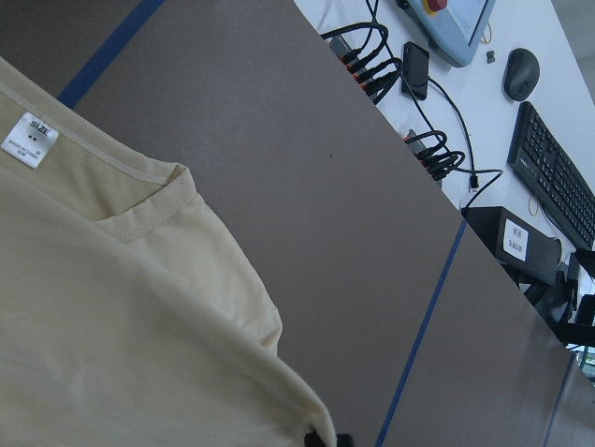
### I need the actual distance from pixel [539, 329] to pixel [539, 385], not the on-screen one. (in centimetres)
About 8.7 centimetres.

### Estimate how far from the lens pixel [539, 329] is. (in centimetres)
It's roughly 67.2 centimetres from the lens.

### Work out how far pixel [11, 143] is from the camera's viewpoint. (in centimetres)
24.1 centimetres from the camera.

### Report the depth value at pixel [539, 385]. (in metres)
0.671 metres, roughly.

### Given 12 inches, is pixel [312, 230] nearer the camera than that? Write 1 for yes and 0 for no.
0

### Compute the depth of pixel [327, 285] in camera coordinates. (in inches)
Its depth is about 15.5 inches.

